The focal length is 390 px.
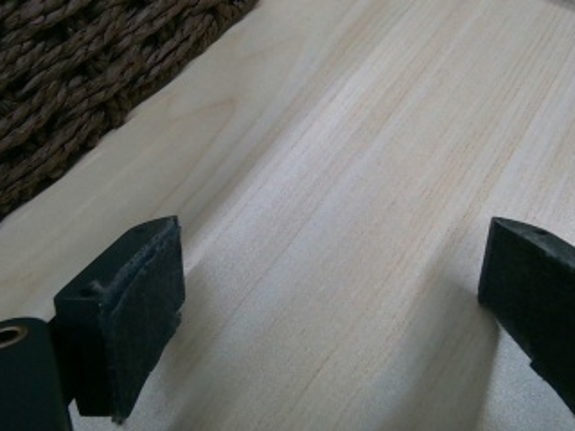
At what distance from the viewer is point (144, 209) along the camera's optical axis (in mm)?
116

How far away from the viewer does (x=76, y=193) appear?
0.391 feet

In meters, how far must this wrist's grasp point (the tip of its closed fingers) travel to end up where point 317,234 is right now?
0.005

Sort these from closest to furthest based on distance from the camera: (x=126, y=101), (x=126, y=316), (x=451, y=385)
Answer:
1. (x=126, y=316)
2. (x=451, y=385)
3. (x=126, y=101)

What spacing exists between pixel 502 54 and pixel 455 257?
0.293 ft

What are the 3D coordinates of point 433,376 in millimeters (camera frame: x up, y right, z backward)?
(-39, 36, -93)

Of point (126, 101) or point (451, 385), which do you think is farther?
point (126, 101)

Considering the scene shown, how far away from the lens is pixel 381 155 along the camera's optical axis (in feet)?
0.409

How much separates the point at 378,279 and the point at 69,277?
0.084 m

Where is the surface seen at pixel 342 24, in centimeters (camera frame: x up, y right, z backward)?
(7.7, 2.2, -15.5)

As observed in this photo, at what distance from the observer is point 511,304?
0.265 ft

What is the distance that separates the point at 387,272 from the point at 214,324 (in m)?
0.048

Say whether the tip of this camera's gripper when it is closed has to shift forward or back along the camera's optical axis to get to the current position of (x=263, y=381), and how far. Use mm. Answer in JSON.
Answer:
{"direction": "back", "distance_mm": 19}

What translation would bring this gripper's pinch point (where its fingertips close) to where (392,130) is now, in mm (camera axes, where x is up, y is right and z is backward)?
(36, 22, -16)

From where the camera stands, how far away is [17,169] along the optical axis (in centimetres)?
10.7

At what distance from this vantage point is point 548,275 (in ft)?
0.234

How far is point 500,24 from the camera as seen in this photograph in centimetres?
15.4

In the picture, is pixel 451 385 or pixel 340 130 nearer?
pixel 451 385

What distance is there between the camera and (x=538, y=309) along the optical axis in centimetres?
7.4

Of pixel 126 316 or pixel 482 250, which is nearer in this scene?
pixel 126 316

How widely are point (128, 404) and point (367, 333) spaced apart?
0.058 m

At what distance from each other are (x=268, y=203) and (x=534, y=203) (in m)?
0.080

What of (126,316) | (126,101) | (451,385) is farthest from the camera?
(126,101)

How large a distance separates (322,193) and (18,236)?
0.289ft

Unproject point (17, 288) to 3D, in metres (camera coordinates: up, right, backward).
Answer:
(-0.019, -0.072, -0.105)

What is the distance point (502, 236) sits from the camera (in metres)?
0.083

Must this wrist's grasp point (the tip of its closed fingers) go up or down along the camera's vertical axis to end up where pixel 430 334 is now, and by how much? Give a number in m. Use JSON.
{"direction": "down", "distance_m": 0.023}
